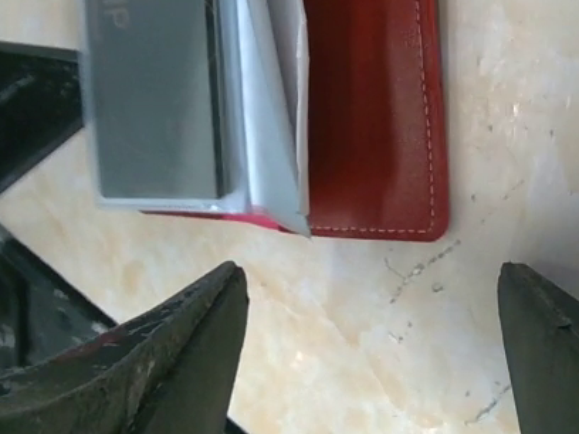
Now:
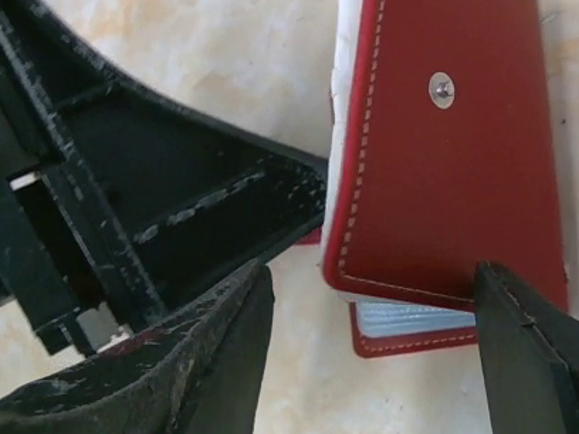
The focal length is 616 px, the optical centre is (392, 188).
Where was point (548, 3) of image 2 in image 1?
out of view
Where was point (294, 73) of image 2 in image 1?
out of view
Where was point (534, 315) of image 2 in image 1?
on the gripper
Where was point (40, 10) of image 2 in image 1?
moved
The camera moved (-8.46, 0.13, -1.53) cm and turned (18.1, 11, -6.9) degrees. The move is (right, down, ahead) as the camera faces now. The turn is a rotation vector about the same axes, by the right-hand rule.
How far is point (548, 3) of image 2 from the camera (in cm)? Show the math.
Match in image 1: out of view, so can't triangulate
Depth by eye ≈ 20.5 cm
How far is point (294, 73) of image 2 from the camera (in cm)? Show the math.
Match in image 1: out of view, so can't triangulate
Depth by eye ≈ 25.2 cm
